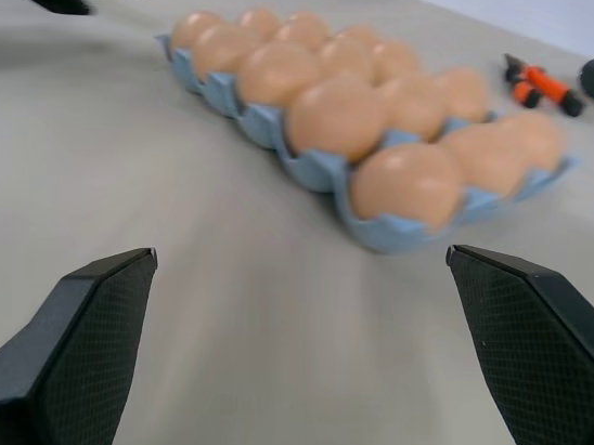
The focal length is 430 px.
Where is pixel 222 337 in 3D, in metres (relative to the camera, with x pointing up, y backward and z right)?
(-0.038, -0.142, -0.025)

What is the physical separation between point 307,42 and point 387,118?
105 millimetres

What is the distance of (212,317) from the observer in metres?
0.148

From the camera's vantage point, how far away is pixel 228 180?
0.222m

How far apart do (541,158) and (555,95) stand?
0.246 meters

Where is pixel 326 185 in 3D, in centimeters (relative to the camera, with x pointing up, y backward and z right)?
(1.8, -20.5, 1.4)

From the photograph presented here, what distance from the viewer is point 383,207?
0.561ft

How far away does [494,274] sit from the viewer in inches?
3.31

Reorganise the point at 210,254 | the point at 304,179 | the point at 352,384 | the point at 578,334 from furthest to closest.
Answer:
the point at 304,179, the point at 210,254, the point at 352,384, the point at 578,334

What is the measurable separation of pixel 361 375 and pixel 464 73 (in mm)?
200

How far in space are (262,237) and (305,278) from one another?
29 mm

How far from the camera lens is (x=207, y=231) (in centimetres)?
18.6

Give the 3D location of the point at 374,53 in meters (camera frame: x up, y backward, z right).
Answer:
(0.109, -0.278, 0.050)

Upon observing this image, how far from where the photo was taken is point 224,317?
0.149 metres

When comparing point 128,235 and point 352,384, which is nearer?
point 352,384

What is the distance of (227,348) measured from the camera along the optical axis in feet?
0.456

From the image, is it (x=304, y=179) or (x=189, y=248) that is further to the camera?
(x=304, y=179)

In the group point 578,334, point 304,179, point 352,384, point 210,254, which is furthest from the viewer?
point 304,179

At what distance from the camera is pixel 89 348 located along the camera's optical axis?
0.065 m

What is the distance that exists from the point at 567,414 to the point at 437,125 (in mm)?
185

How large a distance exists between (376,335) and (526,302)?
0.086 metres

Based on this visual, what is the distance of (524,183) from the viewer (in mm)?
211

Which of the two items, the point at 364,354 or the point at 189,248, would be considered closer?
the point at 364,354
